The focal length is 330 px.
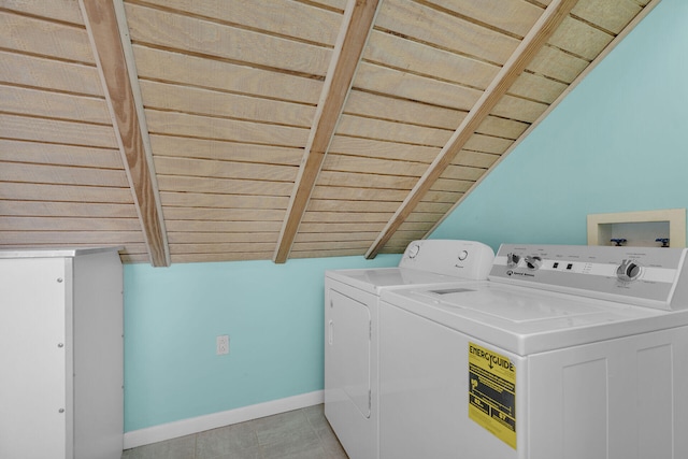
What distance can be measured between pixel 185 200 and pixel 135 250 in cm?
52

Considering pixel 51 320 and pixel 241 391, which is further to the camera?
pixel 241 391

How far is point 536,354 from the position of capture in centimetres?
75

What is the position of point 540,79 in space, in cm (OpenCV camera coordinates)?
(92, -71, 155)

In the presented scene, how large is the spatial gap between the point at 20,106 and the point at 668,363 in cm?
221

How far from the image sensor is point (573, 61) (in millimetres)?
1526

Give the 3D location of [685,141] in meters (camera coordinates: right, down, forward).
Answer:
(1.30, -0.34, 1.26)

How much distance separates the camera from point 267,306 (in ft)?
7.46

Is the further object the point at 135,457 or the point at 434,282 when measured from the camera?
the point at 135,457

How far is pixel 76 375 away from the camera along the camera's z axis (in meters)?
1.28

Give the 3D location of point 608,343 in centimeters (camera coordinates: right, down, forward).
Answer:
(67, 29, 83)

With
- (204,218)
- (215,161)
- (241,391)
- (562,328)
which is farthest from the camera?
(241,391)

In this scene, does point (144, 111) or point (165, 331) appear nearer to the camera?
point (144, 111)

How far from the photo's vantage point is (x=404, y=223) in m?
2.36

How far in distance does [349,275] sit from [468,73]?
3.80 feet

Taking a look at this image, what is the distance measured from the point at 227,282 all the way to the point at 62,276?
99cm

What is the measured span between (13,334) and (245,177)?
1041 mm

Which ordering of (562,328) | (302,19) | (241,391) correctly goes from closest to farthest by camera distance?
(562,328)
(302,19)
(241,391)

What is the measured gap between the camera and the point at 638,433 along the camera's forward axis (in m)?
0.88

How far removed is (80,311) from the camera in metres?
1.33

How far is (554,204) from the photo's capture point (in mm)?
1728

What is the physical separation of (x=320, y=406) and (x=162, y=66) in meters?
2.25

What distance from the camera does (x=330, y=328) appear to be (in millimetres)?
2033
